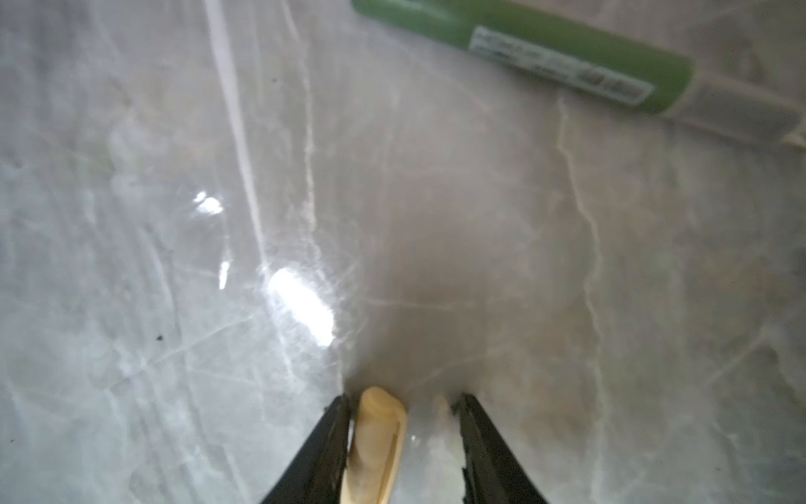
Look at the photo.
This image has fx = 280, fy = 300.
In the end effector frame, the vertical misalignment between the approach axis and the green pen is 3.8 inches up.
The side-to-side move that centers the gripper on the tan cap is 0.3 inches to the left.
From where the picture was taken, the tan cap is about 3.5 inches away.
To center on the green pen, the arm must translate right.
